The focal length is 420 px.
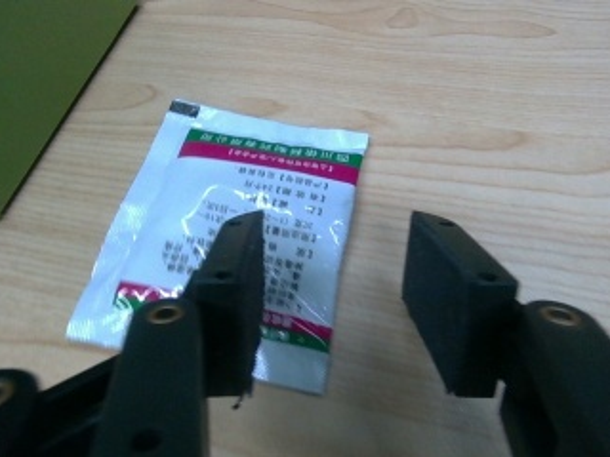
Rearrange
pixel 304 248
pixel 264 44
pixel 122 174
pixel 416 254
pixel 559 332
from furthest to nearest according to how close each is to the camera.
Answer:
pixel 264 44, pixel 122 174, pixel 304 248, pixel 416 254, pixel 559 332

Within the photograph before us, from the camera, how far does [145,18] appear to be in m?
0.182

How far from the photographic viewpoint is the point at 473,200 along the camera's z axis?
12.7 centimetres

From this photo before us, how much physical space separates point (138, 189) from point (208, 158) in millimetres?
26

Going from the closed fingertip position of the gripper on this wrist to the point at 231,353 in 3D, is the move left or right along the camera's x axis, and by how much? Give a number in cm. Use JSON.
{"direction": "left", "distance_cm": 1.9}

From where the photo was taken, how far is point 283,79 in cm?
15.8

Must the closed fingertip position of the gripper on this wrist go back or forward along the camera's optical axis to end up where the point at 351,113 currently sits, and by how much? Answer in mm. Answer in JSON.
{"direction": "forward", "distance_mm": 35}

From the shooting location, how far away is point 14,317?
11.5 cm

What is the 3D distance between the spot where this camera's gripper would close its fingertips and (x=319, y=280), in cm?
0.7

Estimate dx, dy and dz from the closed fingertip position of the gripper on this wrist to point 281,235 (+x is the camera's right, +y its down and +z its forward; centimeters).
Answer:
(-1.3, -0.7, 0.2)

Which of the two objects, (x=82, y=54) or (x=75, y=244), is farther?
(x=82, y=54)

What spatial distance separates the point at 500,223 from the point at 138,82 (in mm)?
141

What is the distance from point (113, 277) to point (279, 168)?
5.8cm

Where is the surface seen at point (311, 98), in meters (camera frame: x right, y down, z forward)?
(0.002, -0.048, 0.152)

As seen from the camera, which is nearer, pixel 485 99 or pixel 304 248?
pixel 304 248

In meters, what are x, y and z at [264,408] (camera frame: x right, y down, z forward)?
(-0.010, 0.044, 0.101)

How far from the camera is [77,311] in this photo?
11.5cm

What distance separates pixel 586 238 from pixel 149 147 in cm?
14.1

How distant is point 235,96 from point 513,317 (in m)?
0.123

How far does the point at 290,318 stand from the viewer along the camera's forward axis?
0.342 feet

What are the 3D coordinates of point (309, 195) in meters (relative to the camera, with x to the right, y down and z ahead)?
(0.001, -0.010, 0.120)

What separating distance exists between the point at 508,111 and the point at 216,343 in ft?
0.417

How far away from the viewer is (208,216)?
0.120m

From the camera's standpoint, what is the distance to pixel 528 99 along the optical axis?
0.480ft

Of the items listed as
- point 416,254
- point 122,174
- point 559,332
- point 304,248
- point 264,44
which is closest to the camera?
point 559,332

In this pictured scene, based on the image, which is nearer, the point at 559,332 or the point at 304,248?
the point at 559,332

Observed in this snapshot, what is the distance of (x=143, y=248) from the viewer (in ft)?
0.390
